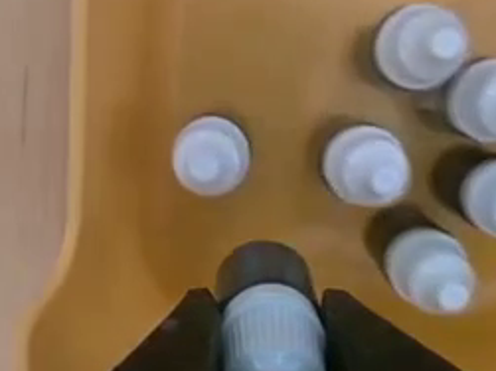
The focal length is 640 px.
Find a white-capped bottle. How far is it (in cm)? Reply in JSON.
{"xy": [366, 168], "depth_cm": 13.6}
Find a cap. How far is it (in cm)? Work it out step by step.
Pixel: (423, 36)
Edge pixels: (374, 47), (469, 47)
Size in pixels = 469 − 374 = 95 px
Physical size ≈ 2.0 cm
Depth = focal length × physical size / size in pixels = 640 × 2.0 / 95 = 13.5 cm
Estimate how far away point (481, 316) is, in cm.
17.6
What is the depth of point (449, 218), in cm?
17.3
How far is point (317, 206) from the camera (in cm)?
17.5
